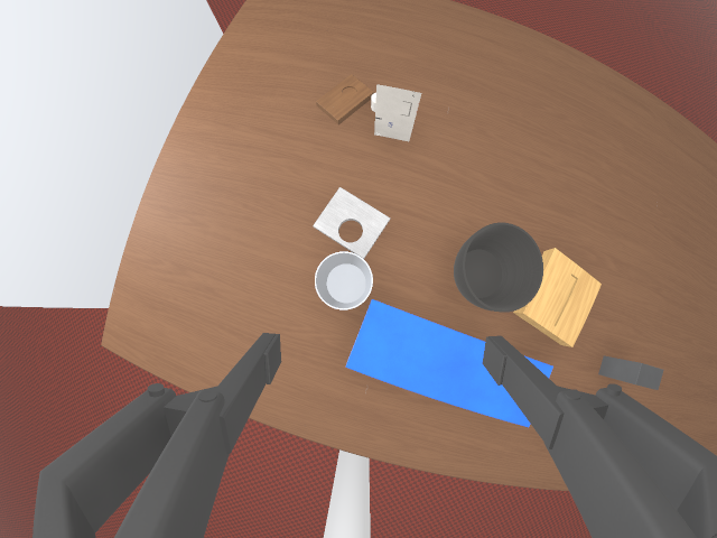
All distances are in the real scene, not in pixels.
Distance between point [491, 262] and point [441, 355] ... 13.6 cm
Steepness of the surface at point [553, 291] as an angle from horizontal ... 1°
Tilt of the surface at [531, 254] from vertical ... 2°
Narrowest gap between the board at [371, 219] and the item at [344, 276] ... 1.0 cm
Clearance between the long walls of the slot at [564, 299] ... 1.2 cm
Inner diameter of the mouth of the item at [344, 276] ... 5.9 cm
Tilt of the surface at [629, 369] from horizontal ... 90°
